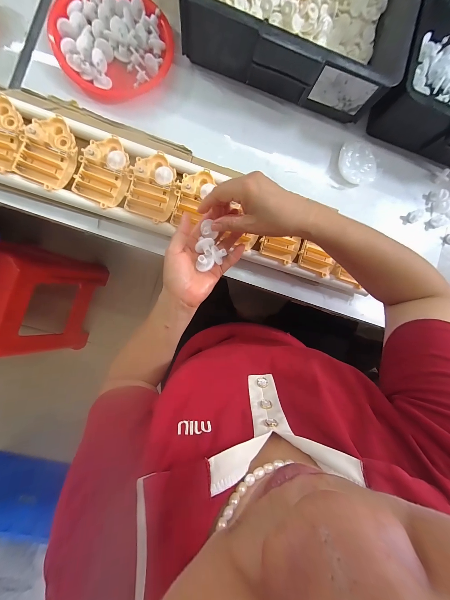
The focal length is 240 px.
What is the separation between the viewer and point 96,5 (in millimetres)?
367

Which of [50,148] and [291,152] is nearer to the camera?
[50,148]

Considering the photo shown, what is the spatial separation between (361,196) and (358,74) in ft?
0.610

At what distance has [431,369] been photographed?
0.236 meters

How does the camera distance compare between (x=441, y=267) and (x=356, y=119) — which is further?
(x=441, y=267)

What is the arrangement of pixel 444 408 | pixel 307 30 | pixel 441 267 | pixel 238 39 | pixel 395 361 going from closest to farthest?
pixel 444 408 → pixel 395 361 → pixel 238 39 → pixel 307 30 → pixel 441 267

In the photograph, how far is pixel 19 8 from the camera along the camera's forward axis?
376 mm

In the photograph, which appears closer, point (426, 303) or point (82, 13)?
point (426, 303)

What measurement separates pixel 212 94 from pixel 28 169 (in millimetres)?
319

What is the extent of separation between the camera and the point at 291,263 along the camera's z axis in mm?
403

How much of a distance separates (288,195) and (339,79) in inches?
11.02

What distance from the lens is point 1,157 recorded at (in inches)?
13.29

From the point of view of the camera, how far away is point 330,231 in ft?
0.909

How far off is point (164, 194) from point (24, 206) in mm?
221

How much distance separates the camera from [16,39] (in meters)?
0.366

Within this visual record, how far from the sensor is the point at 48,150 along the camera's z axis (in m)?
0.346

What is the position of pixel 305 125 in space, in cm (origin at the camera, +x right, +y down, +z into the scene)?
(14.5, -31.5, 42.6)

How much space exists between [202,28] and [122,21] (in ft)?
0.477

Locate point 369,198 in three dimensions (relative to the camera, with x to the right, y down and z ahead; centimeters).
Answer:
(28.1, -19.8, 46.0)

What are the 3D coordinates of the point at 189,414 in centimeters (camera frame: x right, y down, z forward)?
(-3.7, 12.0, 24.6)

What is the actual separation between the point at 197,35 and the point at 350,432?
544mm

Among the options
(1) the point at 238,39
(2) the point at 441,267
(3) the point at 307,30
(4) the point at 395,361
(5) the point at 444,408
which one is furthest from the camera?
(2) the point at 441,267

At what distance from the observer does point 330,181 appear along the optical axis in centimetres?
45.1
